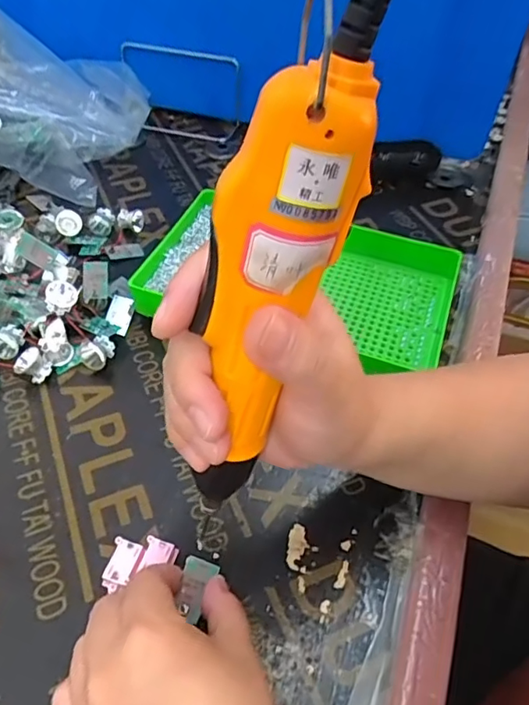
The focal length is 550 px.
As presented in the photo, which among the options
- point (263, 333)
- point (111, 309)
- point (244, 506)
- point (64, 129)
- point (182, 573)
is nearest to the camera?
point (263, 333)

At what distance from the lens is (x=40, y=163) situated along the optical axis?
22.79 inches

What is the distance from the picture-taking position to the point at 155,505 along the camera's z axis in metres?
0.357

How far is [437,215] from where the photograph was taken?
1.904ft

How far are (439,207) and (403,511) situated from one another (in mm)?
360

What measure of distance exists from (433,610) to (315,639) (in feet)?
0.225

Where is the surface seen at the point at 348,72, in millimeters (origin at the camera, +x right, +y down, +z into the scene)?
(23, -78, 153)

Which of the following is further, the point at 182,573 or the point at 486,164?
the point at 486,164

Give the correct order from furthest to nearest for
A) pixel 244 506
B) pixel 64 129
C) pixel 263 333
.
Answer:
1. pixel 64 129
2. pixel 244 506
3. pixel 263 333

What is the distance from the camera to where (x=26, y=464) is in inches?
14.64

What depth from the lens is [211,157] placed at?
2.084ft

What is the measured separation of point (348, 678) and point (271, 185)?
10.39 inches

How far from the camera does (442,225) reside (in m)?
0.567

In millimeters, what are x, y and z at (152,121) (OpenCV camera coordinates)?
(-139, -288, 684)

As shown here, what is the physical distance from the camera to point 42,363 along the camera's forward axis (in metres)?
0.411

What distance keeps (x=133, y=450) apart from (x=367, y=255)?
271mm

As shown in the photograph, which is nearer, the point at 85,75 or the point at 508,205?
the point at 508,205

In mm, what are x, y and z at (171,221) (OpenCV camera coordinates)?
(-94, -131, 553)

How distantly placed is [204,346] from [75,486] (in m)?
0.200

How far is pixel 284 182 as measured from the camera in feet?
0.533

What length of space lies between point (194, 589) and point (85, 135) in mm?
472

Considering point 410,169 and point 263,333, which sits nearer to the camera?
point 263,333

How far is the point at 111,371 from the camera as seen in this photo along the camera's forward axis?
0.428 m
